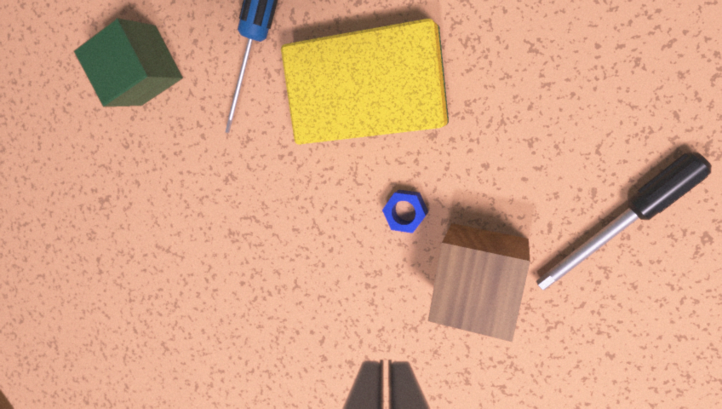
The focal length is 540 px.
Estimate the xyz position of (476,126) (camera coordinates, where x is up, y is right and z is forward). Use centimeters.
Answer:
(5.0, 7.4, 34.9)

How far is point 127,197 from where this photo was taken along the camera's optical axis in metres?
0.43

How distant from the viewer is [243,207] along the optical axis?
0.41 metres

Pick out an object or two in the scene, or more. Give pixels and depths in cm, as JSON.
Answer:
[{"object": "sponge", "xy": [366, 83], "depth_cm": 33.6}, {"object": "cube", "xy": [480, 281], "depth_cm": 31.6}, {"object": "nut", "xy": [396, 219], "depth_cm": 36.7}, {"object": "screwdriver", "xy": [639, 208], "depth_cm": 31.6}, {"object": "block", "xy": [128, 63], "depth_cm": 36.2}]

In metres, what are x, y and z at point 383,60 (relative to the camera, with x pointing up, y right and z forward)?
(0.088, 0.014, 0.331)

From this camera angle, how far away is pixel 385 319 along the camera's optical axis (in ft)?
1.29

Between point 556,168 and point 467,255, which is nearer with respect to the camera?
point 467,255

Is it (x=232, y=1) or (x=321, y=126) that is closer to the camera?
(x=321, y=126)

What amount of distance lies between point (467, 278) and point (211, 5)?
25.8cm

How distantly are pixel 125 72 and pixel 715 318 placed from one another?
409mm

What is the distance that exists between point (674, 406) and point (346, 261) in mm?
234

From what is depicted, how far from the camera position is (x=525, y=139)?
1.123 ft

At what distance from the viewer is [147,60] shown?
0.37 metres

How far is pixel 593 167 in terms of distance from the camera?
0.34 meters

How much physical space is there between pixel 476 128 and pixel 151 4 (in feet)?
0.83

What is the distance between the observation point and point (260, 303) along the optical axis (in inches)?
16.52

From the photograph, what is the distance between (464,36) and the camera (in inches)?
13.41

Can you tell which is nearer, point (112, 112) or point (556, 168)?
point (556, 168)
